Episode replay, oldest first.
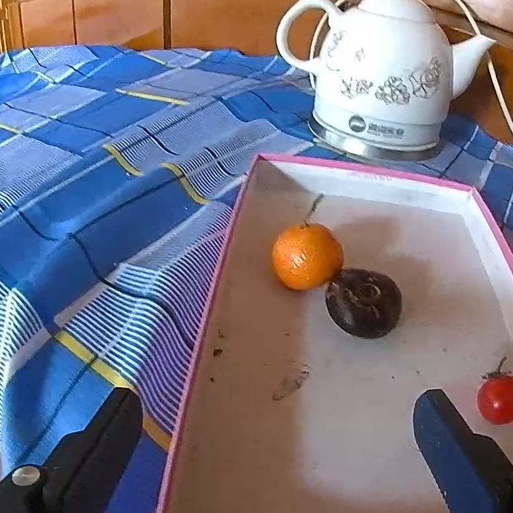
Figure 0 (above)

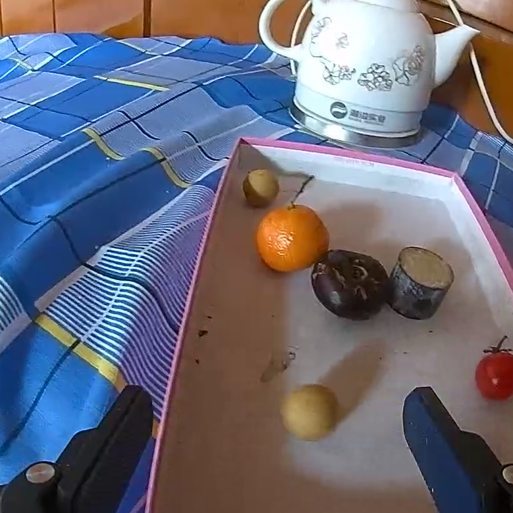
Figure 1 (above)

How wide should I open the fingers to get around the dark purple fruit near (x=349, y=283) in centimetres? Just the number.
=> 4.4
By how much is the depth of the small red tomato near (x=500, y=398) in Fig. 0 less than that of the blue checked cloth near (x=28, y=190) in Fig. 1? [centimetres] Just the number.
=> 9.5
